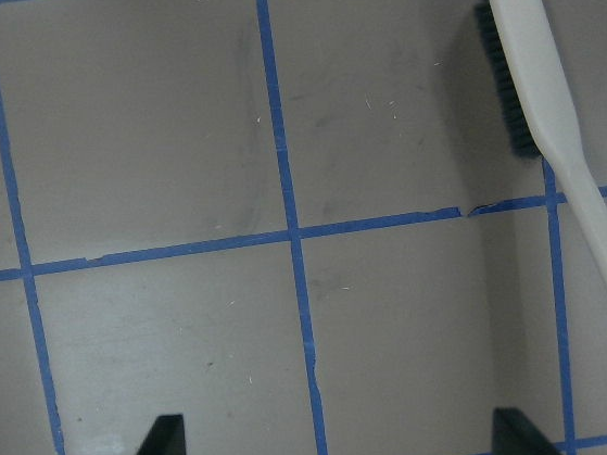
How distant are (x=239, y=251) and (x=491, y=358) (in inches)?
10.16

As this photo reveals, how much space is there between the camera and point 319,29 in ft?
1.475

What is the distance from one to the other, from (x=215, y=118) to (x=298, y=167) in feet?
0.280

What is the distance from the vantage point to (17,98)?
1.457 feet

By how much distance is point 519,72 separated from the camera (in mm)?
407

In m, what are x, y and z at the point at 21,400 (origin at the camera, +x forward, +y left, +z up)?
(0.464, 0.264, -0.161)

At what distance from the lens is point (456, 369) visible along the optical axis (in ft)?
1.562

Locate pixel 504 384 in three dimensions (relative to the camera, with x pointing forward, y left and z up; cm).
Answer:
(47.9, -19.1, -15.0)

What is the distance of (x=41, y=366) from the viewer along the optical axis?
1.516ft

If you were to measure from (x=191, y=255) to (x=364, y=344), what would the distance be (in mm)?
180

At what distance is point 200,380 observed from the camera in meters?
0.469

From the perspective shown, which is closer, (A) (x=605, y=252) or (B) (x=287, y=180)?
(A) (x=605, y=252)

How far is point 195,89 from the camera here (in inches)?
17.69

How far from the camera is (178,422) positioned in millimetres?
138

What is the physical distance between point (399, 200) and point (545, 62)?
0.526ft

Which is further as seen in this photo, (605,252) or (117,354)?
(117,354)

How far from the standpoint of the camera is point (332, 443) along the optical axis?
0.477 meters

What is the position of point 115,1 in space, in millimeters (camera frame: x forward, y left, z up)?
(441, 163, 196)

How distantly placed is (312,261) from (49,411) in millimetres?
284

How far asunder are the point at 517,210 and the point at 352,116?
0.573ft
